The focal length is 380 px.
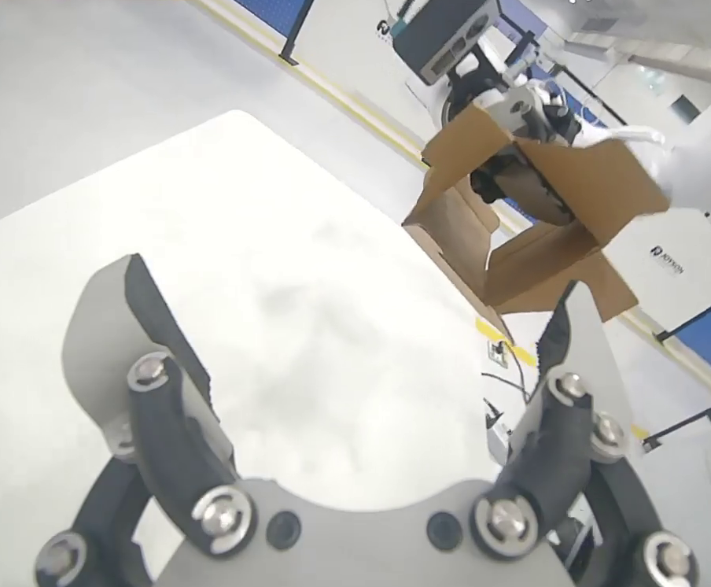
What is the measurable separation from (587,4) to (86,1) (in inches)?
257.27

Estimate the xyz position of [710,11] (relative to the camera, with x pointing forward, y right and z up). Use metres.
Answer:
(4.174, 4.711, 3.712)

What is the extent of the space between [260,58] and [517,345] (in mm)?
2596

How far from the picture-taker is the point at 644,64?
472.1 cm

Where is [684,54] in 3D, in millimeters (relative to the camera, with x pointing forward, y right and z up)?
(4507, 4532, 3262)

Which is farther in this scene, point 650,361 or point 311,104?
point 650,361

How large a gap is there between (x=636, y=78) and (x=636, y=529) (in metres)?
6.829

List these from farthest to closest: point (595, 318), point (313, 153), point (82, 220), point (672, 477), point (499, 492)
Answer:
point (313, 153) > point (672, 477) > point (82, 220) > point (595, 318) > point (499, 492)

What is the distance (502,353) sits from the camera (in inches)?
74.09

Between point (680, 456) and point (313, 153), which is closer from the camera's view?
point (680, 456)

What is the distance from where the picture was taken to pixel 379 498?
379mm

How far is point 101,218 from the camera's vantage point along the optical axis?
1.269ft

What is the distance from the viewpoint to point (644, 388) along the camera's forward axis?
102.39 inches

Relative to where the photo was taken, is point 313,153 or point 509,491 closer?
point 509,491

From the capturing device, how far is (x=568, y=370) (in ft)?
0.291

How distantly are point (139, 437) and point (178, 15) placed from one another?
3092mm

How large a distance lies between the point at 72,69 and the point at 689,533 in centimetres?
215.8

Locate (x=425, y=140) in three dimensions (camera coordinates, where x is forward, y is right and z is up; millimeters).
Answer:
(3085, 590, 1295)

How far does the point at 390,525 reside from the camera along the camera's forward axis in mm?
60

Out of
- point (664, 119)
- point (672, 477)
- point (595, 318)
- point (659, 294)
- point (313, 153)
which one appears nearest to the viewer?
point (595, 318)

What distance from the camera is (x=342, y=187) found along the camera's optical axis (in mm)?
734

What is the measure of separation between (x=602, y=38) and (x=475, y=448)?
6.983 meters

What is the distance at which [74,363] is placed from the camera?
0.271 ft
